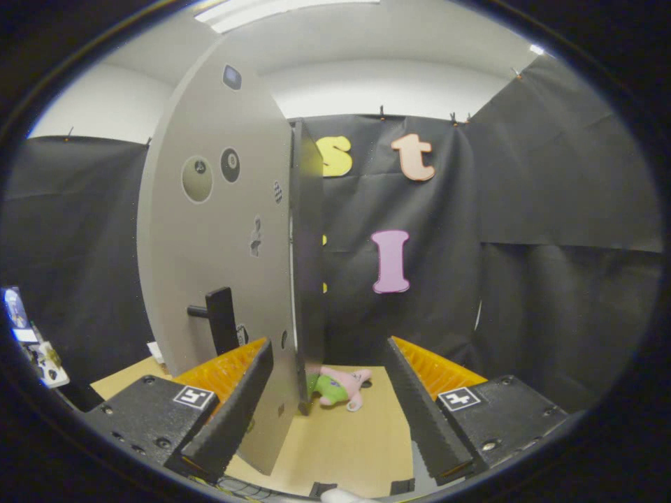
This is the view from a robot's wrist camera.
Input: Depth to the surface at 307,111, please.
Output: 1.083 m
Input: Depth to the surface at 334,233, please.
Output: 1.066 m
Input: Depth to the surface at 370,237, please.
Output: 1.049 m
